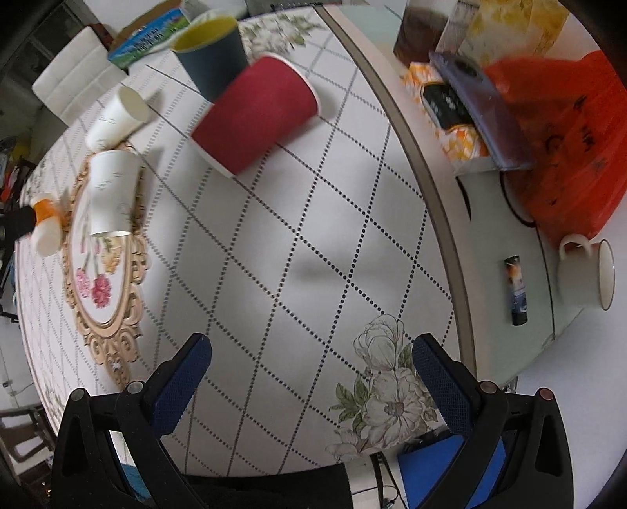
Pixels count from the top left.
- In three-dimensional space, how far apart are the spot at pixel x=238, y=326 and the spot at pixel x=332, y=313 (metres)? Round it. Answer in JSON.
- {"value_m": 0.08}
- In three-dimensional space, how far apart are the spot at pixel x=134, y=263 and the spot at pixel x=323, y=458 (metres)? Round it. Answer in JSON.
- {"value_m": 0.29}
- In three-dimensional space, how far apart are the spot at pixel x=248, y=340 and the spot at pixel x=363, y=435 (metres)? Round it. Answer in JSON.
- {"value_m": 0.15}
